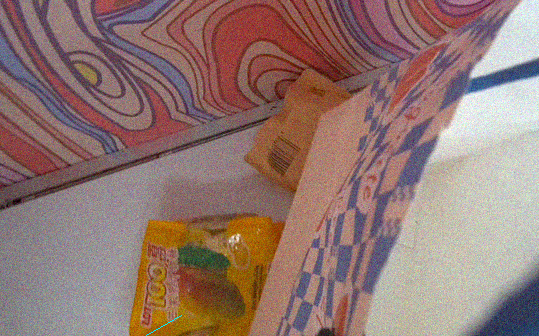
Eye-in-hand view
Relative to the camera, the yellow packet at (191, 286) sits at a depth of 0.384m.
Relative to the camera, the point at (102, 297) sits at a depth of 0.457m.
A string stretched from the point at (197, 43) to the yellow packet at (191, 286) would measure 0.250m.
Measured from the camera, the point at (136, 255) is 0.467m away.
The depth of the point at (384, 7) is 0.412m.
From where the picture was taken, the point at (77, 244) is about 0.486m away.
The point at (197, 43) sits 0.401m from the camera.
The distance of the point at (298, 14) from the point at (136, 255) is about 0.344m.
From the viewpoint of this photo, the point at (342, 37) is 0.438m away.
